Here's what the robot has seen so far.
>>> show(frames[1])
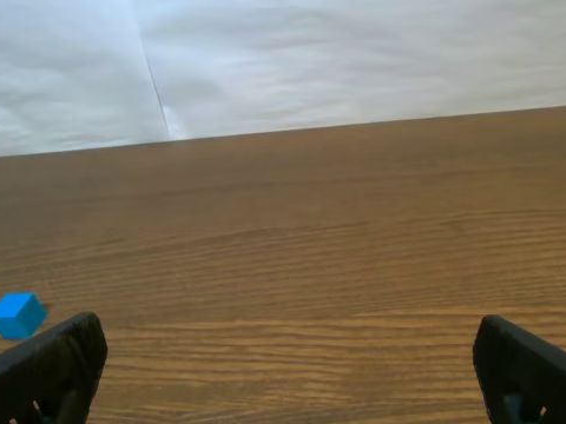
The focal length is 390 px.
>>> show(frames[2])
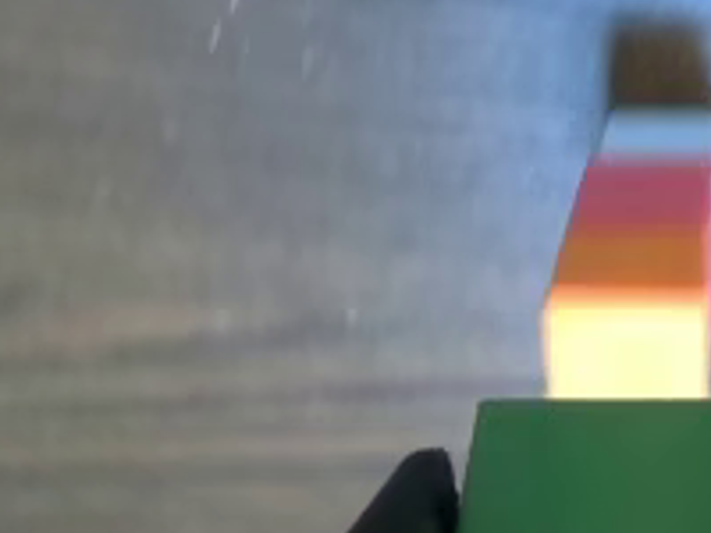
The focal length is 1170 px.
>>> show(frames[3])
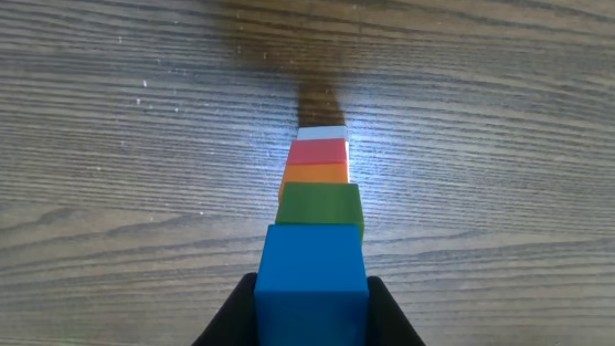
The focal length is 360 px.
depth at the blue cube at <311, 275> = 3.3 inches
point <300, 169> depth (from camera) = 5.7 inches
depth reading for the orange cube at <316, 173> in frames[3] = 5.5 inches
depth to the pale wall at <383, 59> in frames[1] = 22.0 inches
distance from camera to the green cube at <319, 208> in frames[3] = 4.4 inches
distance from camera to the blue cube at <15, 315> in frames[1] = 12.3 inches
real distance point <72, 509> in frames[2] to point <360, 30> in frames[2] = 6.4 inches
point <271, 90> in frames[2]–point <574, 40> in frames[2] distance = 2.7 inches
